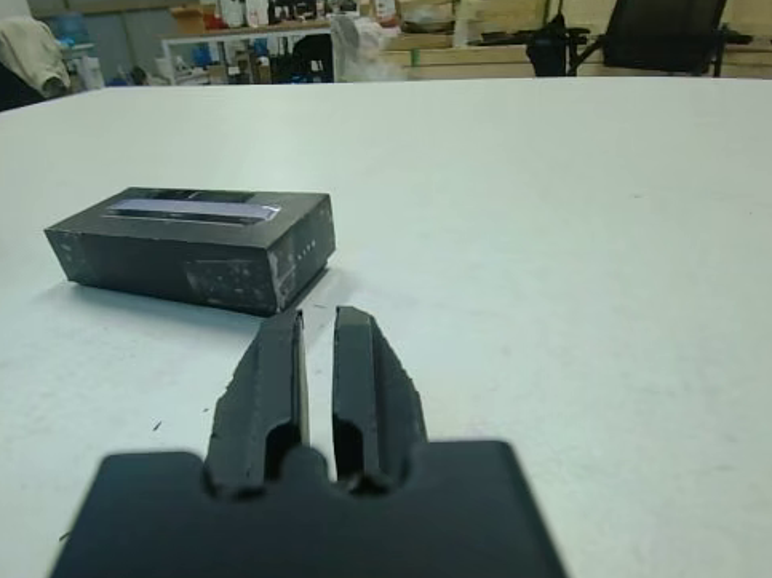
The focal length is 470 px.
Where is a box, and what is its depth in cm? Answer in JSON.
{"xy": [192, 251], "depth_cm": 17.8}
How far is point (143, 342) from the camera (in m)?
0.172
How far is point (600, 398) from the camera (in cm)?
13.0
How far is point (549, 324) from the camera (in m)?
0.160
